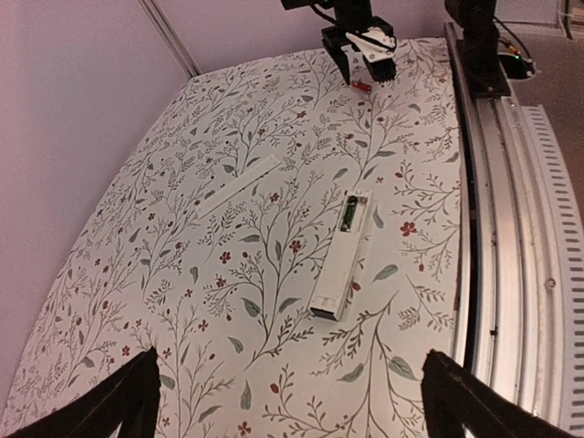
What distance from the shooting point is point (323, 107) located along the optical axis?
509mm

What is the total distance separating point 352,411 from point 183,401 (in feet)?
0.62

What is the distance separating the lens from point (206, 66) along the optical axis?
0.86m

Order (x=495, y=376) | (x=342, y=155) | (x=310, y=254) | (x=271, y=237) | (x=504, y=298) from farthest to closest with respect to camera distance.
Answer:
(x=342, y=155)
(x=271, y=237)
(x=310, y=254)
(x=504, y=298)
(x=495, y=376)

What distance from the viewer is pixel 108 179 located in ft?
2.16

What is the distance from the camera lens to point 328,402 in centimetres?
25.0

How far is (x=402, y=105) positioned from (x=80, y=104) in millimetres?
670

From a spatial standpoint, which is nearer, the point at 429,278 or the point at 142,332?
the point at 429,278

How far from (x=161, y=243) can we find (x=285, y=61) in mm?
497

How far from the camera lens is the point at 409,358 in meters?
0.25

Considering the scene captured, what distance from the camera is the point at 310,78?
1.914ft

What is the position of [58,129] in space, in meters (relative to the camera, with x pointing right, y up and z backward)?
(-0.500, 0.187, -0.530)

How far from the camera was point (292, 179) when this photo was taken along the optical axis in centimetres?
43.2

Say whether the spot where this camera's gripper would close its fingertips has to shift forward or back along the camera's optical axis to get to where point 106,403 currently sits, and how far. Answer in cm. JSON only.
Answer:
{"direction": "back", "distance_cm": 3.3}

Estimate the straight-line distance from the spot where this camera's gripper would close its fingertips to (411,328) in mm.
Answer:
211

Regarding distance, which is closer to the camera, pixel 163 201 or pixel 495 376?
pixel 495 376

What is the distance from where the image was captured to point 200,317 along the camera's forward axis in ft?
1.16

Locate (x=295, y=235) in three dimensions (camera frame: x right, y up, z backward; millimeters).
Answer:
(6, -25, -374)

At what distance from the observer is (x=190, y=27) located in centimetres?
75.3

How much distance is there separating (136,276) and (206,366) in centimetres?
20.4

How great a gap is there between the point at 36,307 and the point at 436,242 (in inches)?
28.82

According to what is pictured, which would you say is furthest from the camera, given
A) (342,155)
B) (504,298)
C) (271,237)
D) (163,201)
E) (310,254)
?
(163,201)

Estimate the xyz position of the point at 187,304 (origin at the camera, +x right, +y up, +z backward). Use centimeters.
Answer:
(-13.0, -11.4, -37.2)

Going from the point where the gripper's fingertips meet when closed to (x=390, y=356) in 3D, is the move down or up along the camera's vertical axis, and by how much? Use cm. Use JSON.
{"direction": "down", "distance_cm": 7.8}

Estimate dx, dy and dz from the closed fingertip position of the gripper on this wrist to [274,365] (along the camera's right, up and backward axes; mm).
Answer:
(-16, -100, -196)

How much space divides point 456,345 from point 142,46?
0.93 meters

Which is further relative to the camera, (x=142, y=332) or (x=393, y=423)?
(x=142, y=332)
